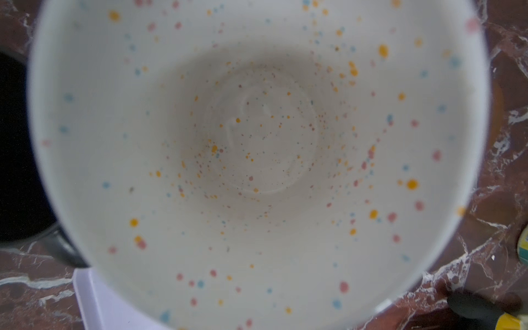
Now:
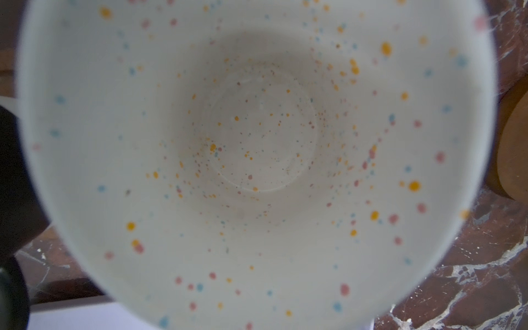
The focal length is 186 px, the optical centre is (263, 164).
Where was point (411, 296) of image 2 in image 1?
hidden
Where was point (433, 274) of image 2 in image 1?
hidden
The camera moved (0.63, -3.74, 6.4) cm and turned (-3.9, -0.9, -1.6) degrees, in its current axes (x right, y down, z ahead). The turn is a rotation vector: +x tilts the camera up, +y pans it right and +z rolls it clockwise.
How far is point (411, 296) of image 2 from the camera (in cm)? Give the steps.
Same point in image 1: hidden, so can't triangulate
Depth by eye: about 19.0 cm
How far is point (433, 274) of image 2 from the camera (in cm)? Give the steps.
Same point in image 1: hidden, so can't triangulate
Depth by eye: about 18.7 cm
